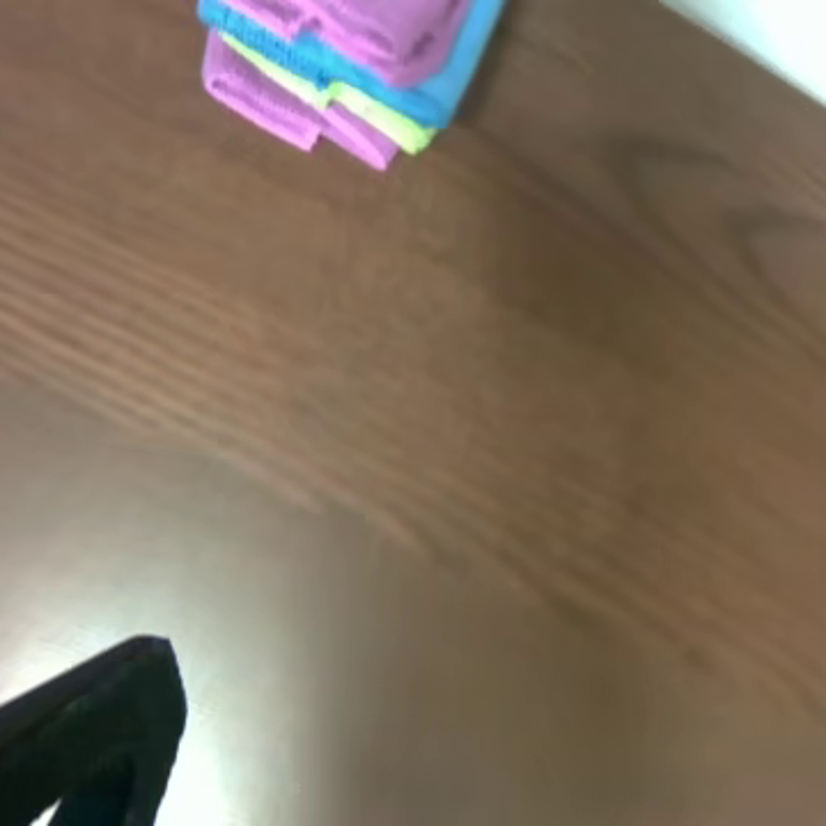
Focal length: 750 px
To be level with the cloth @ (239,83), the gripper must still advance 329 mm.
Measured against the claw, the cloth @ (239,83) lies left.
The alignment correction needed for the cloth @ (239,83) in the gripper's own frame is 137 mm left and 57 mm up.
